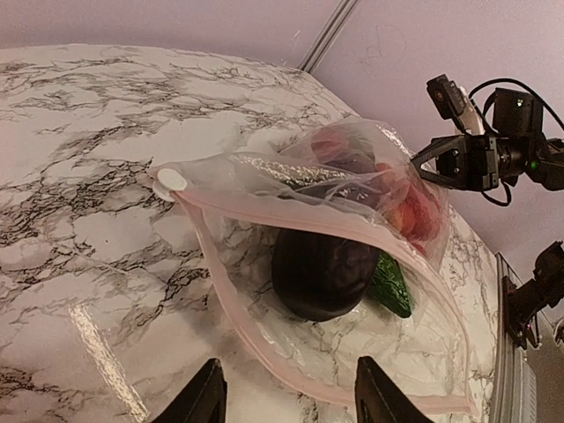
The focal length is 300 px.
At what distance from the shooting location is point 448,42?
562 mm

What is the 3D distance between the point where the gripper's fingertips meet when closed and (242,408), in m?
0.081

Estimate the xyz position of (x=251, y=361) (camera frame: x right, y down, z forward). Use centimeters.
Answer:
(-2.2, 9.0, 16.9)

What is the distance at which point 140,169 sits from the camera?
0.226 m

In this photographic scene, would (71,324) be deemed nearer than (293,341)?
Yes

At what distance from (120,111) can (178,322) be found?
225mm

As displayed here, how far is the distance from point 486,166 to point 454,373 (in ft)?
0.757

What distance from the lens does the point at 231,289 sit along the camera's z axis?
0.646 ft

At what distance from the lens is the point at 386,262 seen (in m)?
0.245

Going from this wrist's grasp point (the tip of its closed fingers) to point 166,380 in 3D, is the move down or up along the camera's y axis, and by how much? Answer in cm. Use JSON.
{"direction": "down", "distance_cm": 3.5}

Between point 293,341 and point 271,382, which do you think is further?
point 293,341

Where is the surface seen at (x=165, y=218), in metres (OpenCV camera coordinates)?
(-0.091, 0.001, 0.208)

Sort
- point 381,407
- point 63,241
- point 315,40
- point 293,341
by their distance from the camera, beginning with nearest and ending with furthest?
point 381,407
point 63,241
point 293,341
point 315,40

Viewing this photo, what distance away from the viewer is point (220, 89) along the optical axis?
15.96 inches

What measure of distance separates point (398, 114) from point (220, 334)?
2.292 feet

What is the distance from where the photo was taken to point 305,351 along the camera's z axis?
19.3cm

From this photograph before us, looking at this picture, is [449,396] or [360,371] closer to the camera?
[360,371]

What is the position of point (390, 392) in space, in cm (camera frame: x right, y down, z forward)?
(2.8, 4.7, 6.7)

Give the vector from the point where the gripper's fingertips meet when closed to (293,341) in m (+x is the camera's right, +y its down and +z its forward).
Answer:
(0.003, 0.033, 0.101)

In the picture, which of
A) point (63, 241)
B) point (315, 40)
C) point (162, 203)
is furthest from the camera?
point (315, 40)

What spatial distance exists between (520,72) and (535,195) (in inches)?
11.42

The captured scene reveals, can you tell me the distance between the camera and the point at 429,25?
0.573m

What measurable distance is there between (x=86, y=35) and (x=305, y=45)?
0.557 metres

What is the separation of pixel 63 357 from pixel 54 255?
0.210ft

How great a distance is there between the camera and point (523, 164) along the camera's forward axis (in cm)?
31.1

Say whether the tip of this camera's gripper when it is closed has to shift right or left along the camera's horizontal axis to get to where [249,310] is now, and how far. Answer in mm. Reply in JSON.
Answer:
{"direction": "left", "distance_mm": 27}

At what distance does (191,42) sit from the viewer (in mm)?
483
